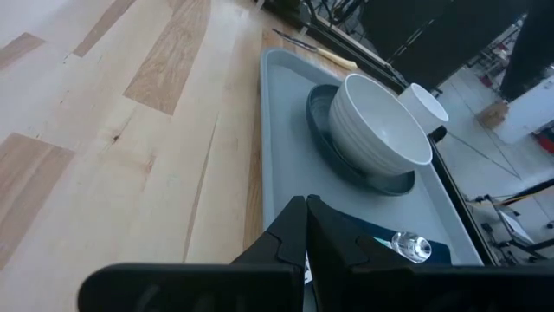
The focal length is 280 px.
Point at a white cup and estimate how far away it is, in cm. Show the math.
Position in the image: (425, 106)
Opposite edges: (408, 86), (439, 126)
Apparent size = sqrt((439 - 408)**2 + (126 - 86)**2) = 51 px
Actual size ~ 8.3 cm
Depth = focal length * actual size / apparent size = 280 * 8.3 / 51 = 45.6 cm
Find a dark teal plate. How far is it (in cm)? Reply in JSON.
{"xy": [322, 109], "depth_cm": 39.8}
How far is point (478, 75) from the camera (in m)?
4.495
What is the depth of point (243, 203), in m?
0.256
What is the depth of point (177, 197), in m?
0.224
